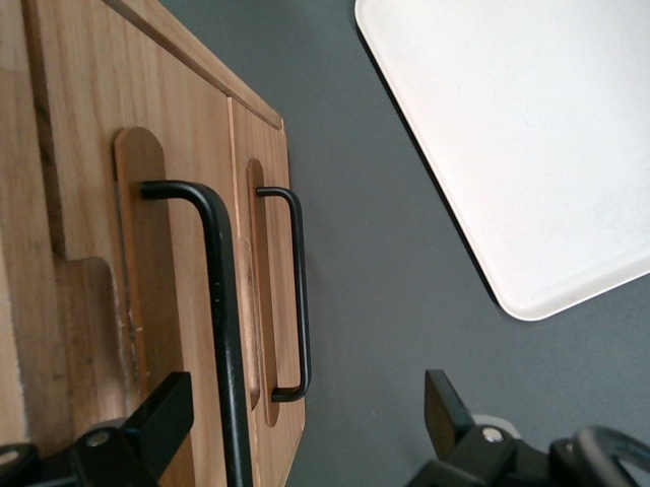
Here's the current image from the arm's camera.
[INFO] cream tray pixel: (529, 142)
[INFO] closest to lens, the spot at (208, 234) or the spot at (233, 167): The spot at (208, 234)
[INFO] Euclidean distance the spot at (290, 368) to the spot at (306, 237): 138mm
